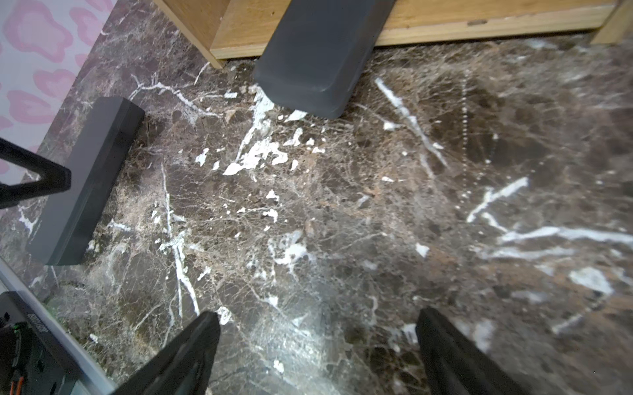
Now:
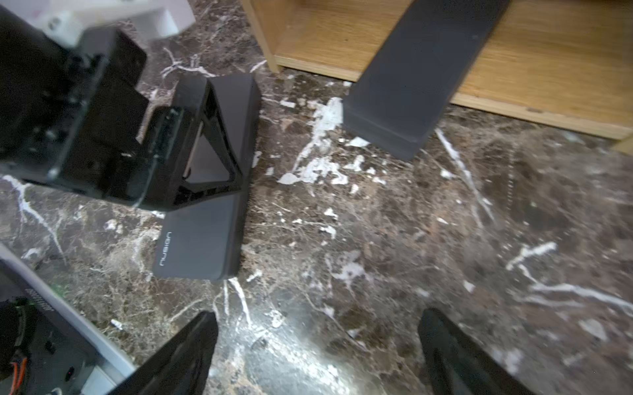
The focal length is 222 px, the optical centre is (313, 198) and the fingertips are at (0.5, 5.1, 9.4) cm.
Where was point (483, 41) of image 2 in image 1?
out of view
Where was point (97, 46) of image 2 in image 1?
out of view
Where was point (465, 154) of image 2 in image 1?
[408, 99]
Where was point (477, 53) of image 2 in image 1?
out of view
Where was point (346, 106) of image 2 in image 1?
[257, 75]
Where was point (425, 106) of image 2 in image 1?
[336, 50]
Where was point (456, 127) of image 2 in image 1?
[397, 72]
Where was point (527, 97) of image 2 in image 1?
[466, 9]
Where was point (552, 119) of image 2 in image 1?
[502, 26]
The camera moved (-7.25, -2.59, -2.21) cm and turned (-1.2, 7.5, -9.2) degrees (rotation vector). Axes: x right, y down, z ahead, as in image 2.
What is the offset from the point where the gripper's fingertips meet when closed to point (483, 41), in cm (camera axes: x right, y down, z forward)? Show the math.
Same point in image 1: out of view, so can't triangulate
Depth by eye ≈ 17.2 cm
Right of the camera ≈ 13.2 cm
Down from the camera ≈ -11.4 cm
From the fingertips = (right, down, depth) - fingertips = (13.2, -11.4, 17.2) - (0.5, 5.1, 9.4) = (12.7, -16.5, 7.8) cm
Between the fingers? no
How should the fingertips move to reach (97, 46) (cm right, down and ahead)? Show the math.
Same point in image 1: out of view, so can't triangulate
Depth by eye ≈ 9.6 cm
Right of the camera ≈ -9.4 cm
Down from the camera ≈ -6.2 cm
From the fingertips = (right, down, depth) - fingertips = (-9.4, -6.2, 9.6) - (0.5, 5.1, 9.4) = (-9.9, -11.3, 0.2) cm
Between the fingers? no
